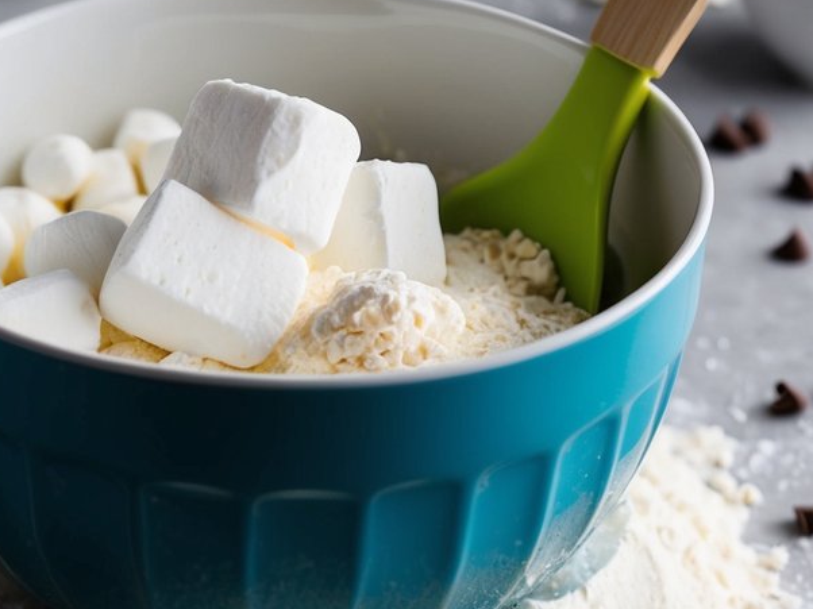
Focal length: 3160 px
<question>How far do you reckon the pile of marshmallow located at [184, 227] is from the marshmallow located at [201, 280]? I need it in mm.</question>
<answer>About 16 mm</answer>
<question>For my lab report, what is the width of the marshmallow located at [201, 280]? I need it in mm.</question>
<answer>About 44 mm</answer>
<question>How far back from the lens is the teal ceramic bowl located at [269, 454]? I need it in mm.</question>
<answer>About 711 mm</answer>
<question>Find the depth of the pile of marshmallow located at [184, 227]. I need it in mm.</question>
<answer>About 768 mm</answer>
